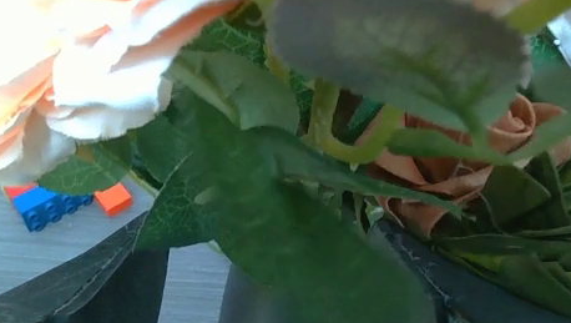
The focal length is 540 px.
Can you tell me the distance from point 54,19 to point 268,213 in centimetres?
5.2

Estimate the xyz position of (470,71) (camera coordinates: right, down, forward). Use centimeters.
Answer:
(2.6, -1.2, 7.5)

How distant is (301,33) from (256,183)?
0.127 ft

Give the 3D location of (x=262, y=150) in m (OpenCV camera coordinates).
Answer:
(-0.004, -0.002, 0.102)

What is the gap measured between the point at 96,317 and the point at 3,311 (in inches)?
0.57

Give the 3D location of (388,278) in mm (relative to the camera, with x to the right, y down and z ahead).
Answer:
(22, 25, 115)

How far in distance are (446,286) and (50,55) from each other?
7.7 centimetres

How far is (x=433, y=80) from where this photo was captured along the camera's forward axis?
77mm

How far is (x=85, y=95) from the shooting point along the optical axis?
0.09 metres

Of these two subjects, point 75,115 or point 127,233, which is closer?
point 75,115

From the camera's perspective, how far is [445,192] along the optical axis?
0.426 ft

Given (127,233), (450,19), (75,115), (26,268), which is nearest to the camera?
(450,19)

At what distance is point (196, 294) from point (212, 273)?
0.02 meters

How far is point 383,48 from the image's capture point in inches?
2.92

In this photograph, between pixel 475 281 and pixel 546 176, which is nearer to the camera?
pixel 475 281

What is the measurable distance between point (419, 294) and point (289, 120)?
0.129ft

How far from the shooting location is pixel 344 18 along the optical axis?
72 mm

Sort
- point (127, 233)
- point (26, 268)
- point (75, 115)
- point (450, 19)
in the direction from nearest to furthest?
point (450, 19) → point (75, 115) → point (127, 233) → point (26, 268)

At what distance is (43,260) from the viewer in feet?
1.53

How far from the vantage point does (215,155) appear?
4.09 inches

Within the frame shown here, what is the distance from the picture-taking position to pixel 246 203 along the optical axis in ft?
0.35

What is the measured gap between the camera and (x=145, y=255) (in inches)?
4.82

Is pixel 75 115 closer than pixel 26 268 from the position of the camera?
Yes
